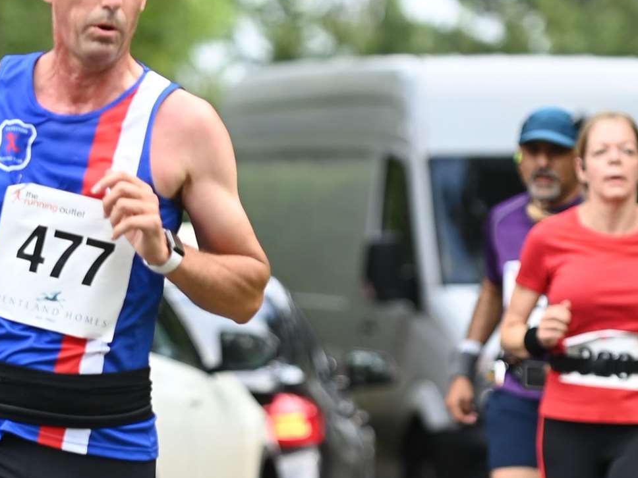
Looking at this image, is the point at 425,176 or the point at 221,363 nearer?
the point at 221,363

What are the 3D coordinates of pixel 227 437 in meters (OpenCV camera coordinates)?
(-0.34, 0.74, 18.11)

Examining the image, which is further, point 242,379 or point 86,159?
point 242,379

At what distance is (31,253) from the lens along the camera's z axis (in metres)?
9.58

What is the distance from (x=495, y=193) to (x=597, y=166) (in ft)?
39.6

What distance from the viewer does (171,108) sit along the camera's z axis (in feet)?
31.6

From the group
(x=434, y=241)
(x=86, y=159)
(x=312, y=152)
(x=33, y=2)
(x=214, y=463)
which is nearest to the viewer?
(x=86, y=159)

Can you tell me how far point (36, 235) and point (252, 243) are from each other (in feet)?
1.40

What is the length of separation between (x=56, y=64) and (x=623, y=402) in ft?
14.4

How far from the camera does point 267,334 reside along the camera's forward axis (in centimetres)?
1964

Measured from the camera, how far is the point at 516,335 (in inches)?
561

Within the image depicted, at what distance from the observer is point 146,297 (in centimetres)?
961

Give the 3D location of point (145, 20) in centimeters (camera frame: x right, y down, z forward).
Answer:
(-219, -277, 6159)

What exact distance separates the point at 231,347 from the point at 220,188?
337 inches

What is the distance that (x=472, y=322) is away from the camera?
16.9 metres

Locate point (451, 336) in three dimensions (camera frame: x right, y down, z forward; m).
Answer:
(0.67, 0.49, 24.58)

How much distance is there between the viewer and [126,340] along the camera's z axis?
9.58m

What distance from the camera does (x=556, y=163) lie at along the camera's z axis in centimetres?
1609

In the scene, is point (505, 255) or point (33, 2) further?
point (33, 2)

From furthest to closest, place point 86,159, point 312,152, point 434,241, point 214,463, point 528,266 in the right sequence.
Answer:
point 312,152 > point 434,241 > point 214,463 > point 528,266 > point 86,159

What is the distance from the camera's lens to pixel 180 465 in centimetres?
1730

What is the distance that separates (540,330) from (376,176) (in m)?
14.1

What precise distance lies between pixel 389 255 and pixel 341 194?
4.55 m
